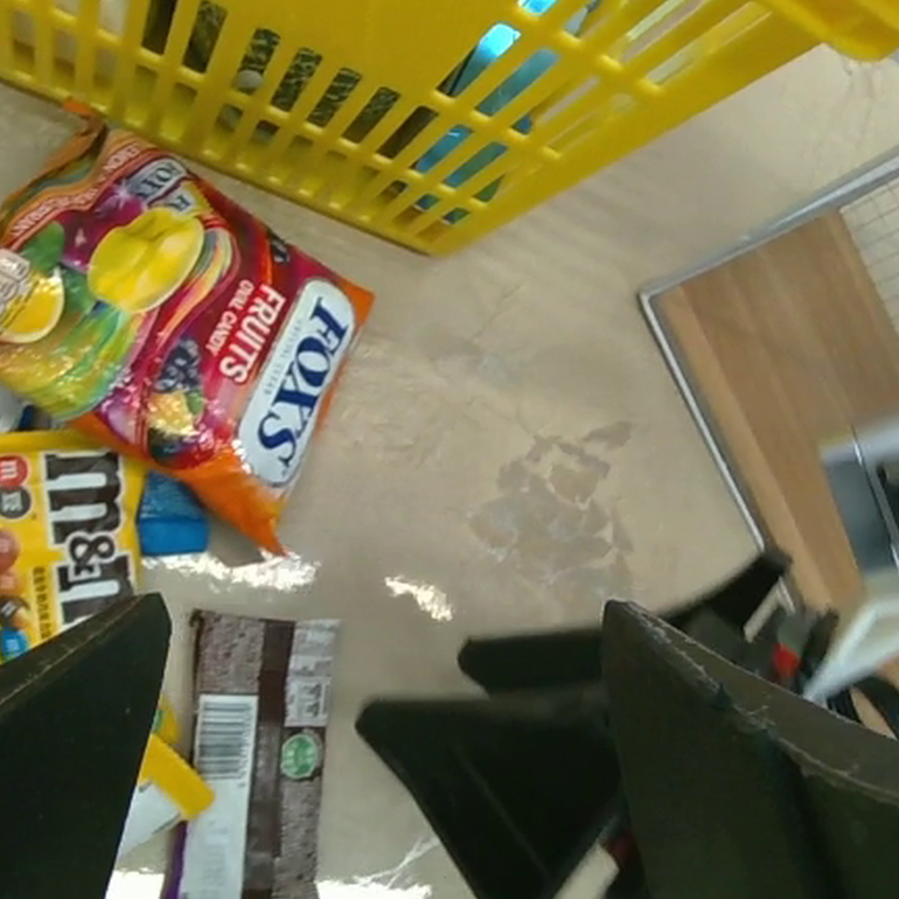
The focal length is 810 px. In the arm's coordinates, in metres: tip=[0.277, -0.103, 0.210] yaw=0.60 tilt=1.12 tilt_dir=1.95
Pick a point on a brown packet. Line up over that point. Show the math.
Brown packet: at (239, 883)
Going straight down, the gripper lands at: (201, 648)
Offset right in the picture ≈ 0.020 m
Offset up in the picture ≈ -0.086 m
Picture right, in the arm's axes = (cos(yaw), sin(yaw)) = (cos(0.60), sin(0.60)) = (0.825, 0.565)
Picture up, in the arm's axes = (-sin(yaw), cos(yaw)) = (-0.565, 0.825)
Move = offset right × picture right + offset up × picture up = 0.020 × (0.825, 0.565) + (-0.086) × (-0.565, 0.825) = (0.065, -0.060) m
New position = tip + move = (0.277, -0.103) + (0.065, -0.060) = (0.342, -0.163) m
Distance to move = √(0.065² + (-0.060)²) = 0.088 m
Lined up already (within 0.02 m)? 0.088 ≥ 0.02, so no
